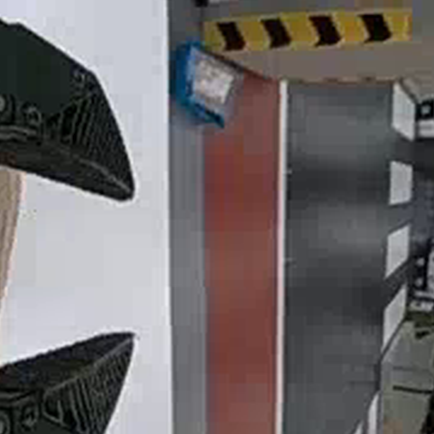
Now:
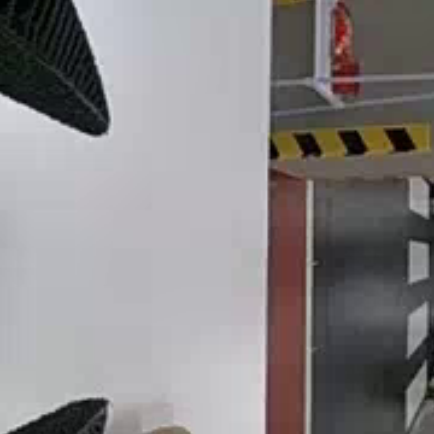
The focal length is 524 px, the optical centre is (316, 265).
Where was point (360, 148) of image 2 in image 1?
[333, 36]
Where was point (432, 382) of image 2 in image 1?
[411, 305]
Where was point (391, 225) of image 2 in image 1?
[373, 143]
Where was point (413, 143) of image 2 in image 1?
[390, 31]
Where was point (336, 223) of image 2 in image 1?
[313, 136]
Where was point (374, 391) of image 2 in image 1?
[352, 311]
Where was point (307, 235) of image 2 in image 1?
[281, 142]
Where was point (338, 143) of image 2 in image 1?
[309, 30]
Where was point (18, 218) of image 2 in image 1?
out of view
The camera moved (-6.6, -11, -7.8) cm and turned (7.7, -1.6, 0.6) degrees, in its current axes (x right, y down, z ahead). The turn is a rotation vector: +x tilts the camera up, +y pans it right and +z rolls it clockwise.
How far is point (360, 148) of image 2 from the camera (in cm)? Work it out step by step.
Match in image 1: (333, 36)
Lens distortion: small
With the camera's turn undone = (333, 36) rotated by (-7.7, 1.6, -0.6) degrees = (345, 115)
Shift in y = 115 - 148 = -33 px
Pixels from centre = 115 - 265 = -150 px
Depth = (focal length × move down - pixels from centre × move ahead) / shift = (524 × (-11) - (-150) × (-7.8)) / (-33) = (-5764 - 1170) / (-33) = -6934 / (-33) = 210.1 cm
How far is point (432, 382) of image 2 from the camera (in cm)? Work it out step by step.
Match in image 1: (411, 305)
Lens distortion: small
With the camera's turn undone = (411, 305) rotated by (-7.7, 1.6, -0.6) degrees = (429, 376)
Shift in y = 376 - 382 = -6 px, too small to triangulate
Depth ≈ 883.4 cm
